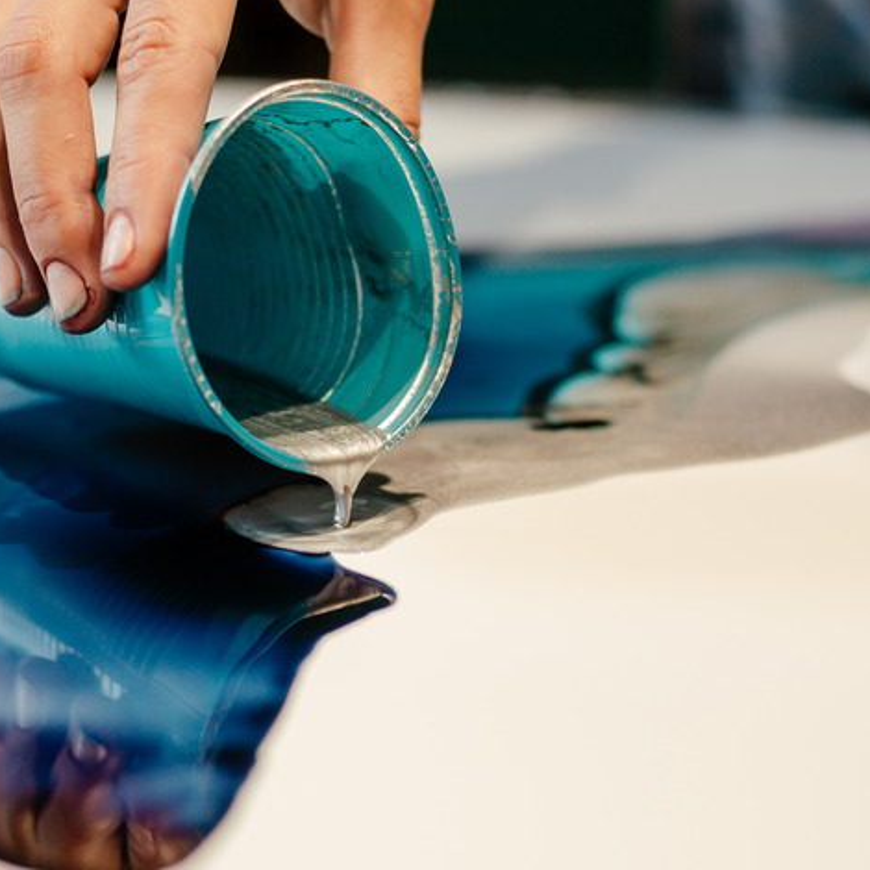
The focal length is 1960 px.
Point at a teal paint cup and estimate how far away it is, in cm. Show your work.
Position in the image: (269, 285)
Edges: (13, 378), (447, 215)
Size in the image = sqrt((447 - 13)^2 + (378 - 215)^2) = 464 px
Real size ≈ 8.9 cm
Distance from the camera = focal length * real size / size in the image = 1960 * 8.9 / 464 = 37.6 cm
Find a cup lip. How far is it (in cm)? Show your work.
Position in the image: (434, 241)
Edges: (304, 78), (382, 448)
Size in the image = sqrt((382 - 304)^2 + (448 - 78)^2) = 378 px
Real size ≈ 6.8 cm
Distance from the camera = focal length * real size / size in the image = 1960 * 6.8 / 378 = 35.3 cm
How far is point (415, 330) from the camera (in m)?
0.367
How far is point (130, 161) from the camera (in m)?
0.327
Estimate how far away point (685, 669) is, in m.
0.317
